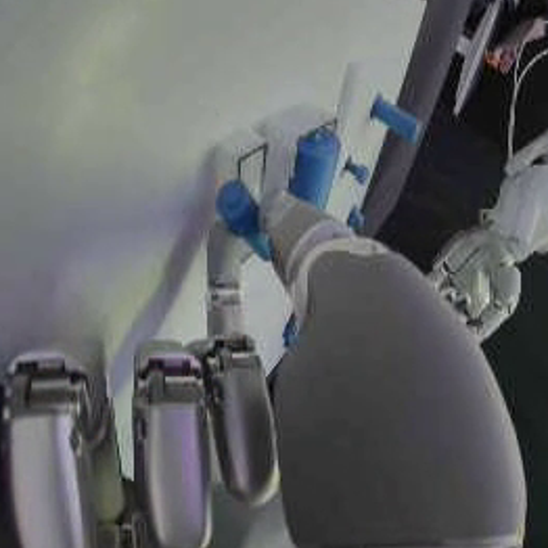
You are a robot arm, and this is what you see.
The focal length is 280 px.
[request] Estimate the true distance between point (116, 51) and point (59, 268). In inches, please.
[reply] It's about 2.4 inches.
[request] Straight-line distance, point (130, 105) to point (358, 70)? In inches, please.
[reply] Approximately 6.7 inches.
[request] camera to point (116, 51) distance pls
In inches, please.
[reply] 2.7 inches.
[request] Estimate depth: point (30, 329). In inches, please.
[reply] Close to 3.1 inches.
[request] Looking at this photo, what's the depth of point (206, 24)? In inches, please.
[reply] I'd estimate 3.4 inches.
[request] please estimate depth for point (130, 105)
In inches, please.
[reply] About 3.2 inches from the camera.
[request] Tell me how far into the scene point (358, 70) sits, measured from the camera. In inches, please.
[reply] Somewhere near 7.3 inches.
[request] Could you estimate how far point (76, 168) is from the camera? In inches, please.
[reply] Somewhere near 2.9 inches.
